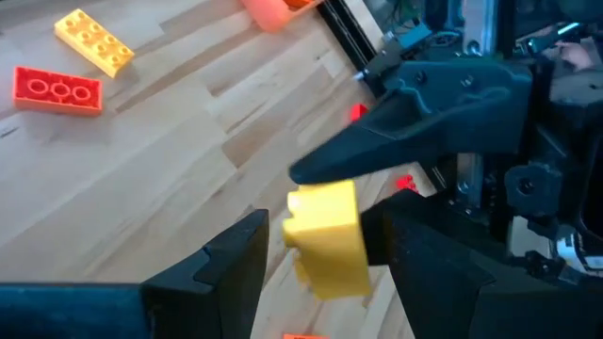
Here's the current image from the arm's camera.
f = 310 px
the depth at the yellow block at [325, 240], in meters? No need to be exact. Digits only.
0.09
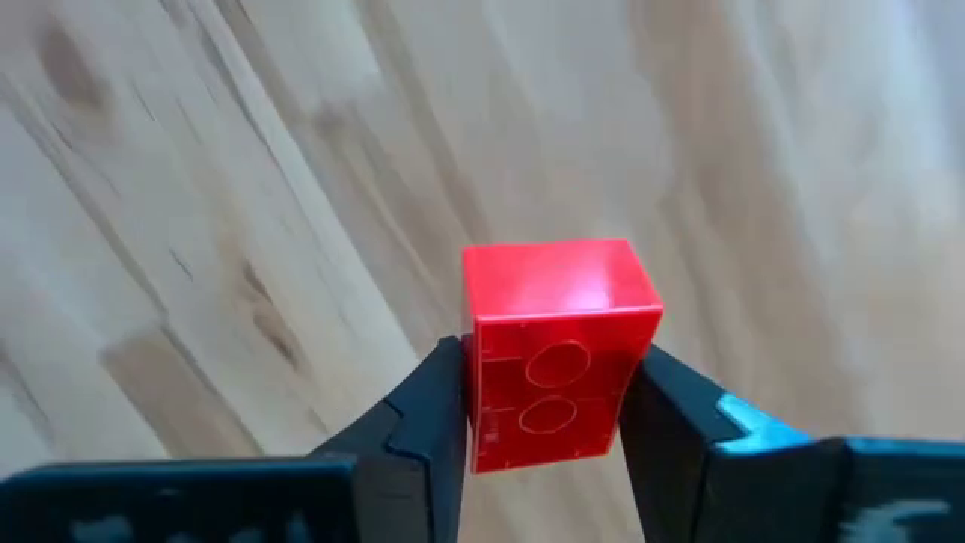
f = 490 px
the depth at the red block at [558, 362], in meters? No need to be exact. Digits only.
0.08
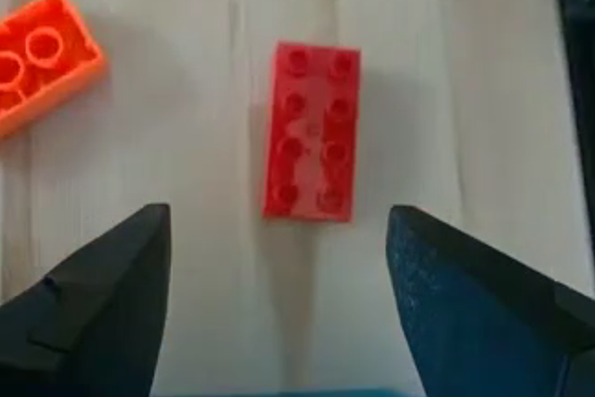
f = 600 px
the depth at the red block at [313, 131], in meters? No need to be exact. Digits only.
0.21
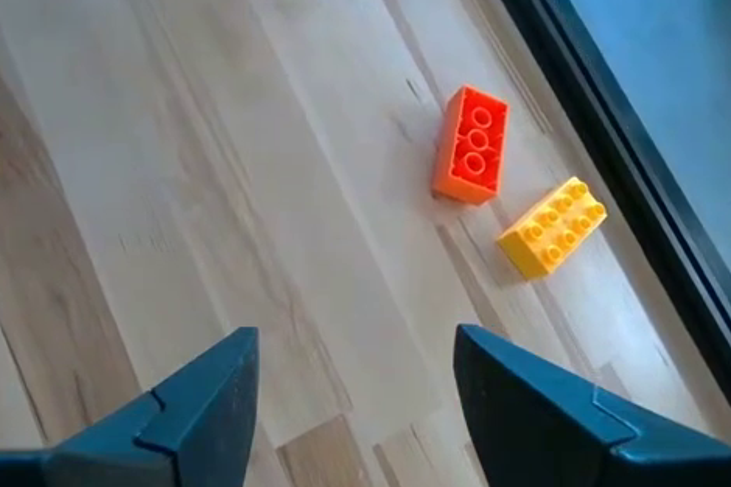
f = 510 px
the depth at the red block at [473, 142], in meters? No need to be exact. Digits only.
0.31
